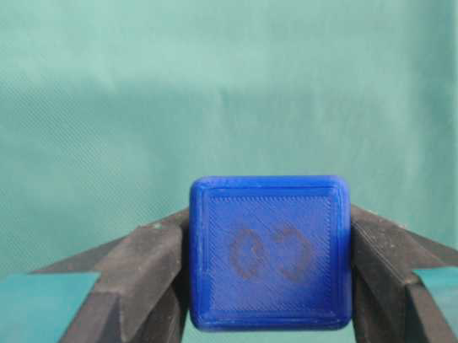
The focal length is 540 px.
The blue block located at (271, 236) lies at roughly 5 inches from the camera.
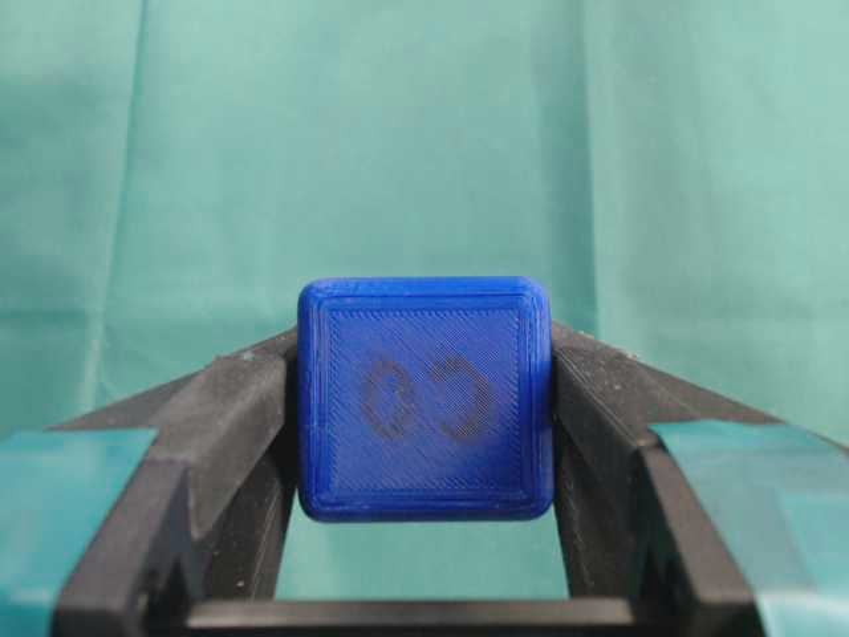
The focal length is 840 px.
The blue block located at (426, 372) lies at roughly 6 inches from the camera.
